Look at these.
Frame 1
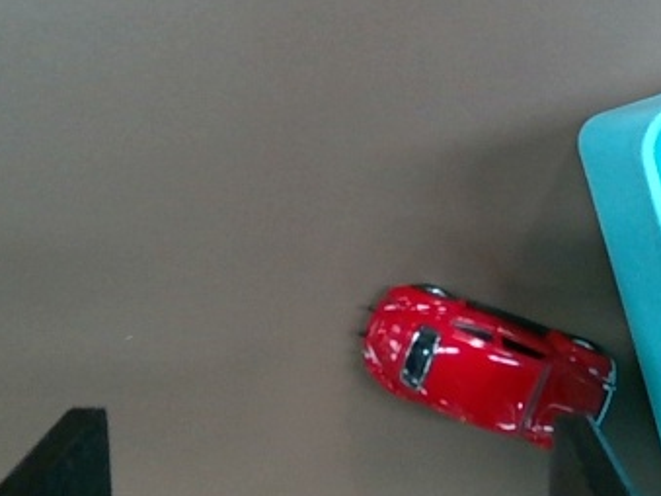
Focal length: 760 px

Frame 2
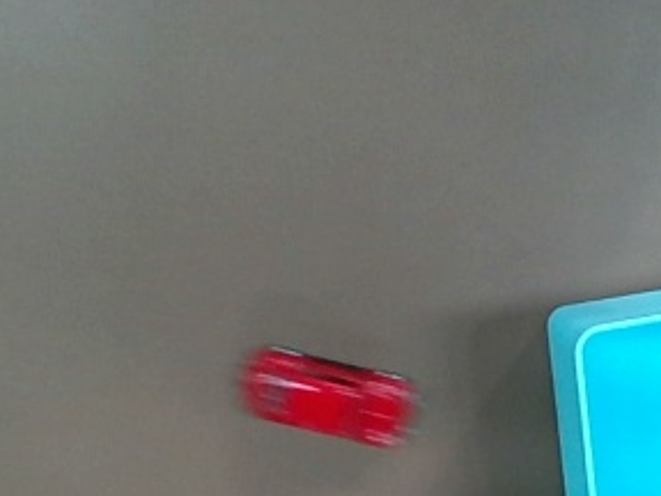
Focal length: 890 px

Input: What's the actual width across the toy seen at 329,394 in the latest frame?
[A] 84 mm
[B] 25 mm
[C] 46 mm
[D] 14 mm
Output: C
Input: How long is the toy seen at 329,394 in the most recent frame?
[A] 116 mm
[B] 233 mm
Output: A
